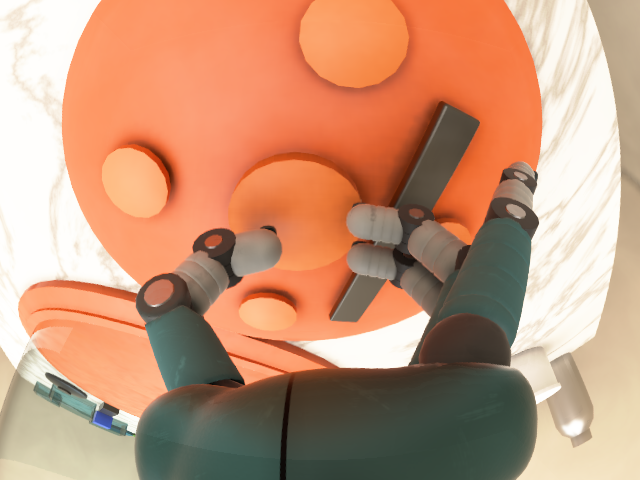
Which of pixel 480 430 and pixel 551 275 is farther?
pixel 551 275

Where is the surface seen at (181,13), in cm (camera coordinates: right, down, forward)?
(-6.6, -10.7, 9.0)

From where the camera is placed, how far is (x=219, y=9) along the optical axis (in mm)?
92

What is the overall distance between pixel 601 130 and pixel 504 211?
22.7cm

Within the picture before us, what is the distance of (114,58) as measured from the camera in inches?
3.86

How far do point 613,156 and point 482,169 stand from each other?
0.638 ft

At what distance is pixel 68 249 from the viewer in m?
0.210

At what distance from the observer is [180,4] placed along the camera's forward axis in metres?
0.087

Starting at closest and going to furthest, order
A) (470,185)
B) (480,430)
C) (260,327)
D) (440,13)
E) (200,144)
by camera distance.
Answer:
(480,430) < (440,13) < (200,144) < (470,185) < (260,327)

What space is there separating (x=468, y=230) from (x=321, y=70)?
148 millimetres

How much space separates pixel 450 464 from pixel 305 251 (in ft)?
0.460

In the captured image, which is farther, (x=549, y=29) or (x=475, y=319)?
(x=549, y=29)

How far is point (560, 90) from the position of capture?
13.1cm

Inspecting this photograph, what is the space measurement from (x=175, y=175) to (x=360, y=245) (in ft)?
0.367

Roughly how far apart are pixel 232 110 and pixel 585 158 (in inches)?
11.27

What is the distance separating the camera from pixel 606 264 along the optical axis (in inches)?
10.57

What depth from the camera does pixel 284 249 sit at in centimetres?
15.8

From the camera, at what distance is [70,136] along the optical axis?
0.402ft

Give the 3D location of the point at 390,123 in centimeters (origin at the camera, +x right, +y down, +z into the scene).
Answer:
(3.6, -6.0, 13.3)

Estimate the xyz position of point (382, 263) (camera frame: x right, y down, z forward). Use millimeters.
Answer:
(29, 11, 127)

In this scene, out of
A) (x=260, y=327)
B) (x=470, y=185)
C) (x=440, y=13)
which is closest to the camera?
(x=440, y=13)

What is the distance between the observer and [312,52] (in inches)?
3.93

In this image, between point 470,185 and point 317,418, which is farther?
point 470,185
